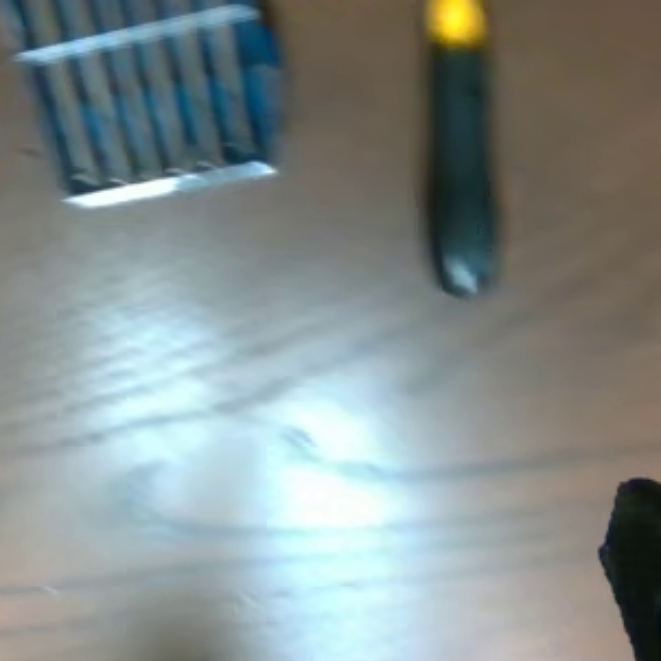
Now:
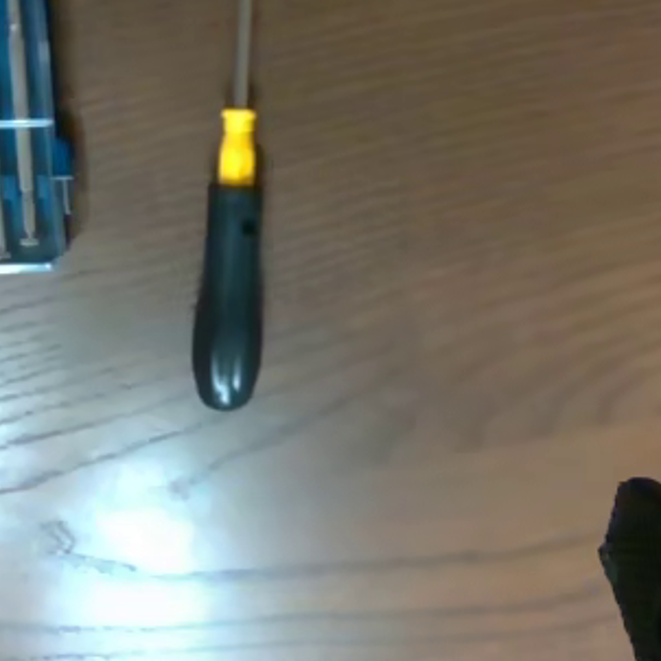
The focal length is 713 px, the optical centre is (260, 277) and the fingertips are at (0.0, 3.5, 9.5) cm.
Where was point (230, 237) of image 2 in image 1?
[455, 106]
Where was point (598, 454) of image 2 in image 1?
out of view
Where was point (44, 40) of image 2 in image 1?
out of view
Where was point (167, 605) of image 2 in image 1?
[405, 502]
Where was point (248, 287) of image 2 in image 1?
[479, 159]
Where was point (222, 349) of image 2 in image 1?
[456, 231]
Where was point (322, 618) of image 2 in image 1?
[569, 509]
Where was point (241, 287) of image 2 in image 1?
[472, 160]
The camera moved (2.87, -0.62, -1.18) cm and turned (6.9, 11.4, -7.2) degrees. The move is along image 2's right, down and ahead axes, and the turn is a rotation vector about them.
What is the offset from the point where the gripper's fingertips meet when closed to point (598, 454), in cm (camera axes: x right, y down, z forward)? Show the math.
Match in image 1: out of view, so can't triangulate
Depth ≈ 27.6 cm
Right of the camera = (x − centre x) × depth ÷ focal length = (598 − 260) × 27.6 ÷ 713 = 13.1 cm
Down from the camera = (y − centre y) × depth ÷ focal length = (454 − 277) × 27.6 ÷ 713 = 6.9 cm
Offset = (right, down, depth) − fingertips = (13.1, 6.9, 27.6) − (0.0, 3.5, 9.5) = (13.1, 3.4, 18.1) cm
Between the fingers? no
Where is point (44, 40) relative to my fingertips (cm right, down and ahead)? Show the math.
Match in image 1: out of view, so can't triangulate
Depth ≈ 20.9 cm
Right of the camera = (x − centre x) × depth ÷ focal length = (44 − 260) × 20.9 ÷ 713 = -6.3 cm
Down from the camera = (y − centre y) × depth ÷ focal length = (40 − 277) × 20.9 ÷ 713 = -6.9 cm
Offset = (right, down, depth) − fingertips = (-6.3, -6.9, 20.9) − (0.0, 3.5, 9.5) = (-6.3, -10.4, 11.4) cm
Between the fingers? no
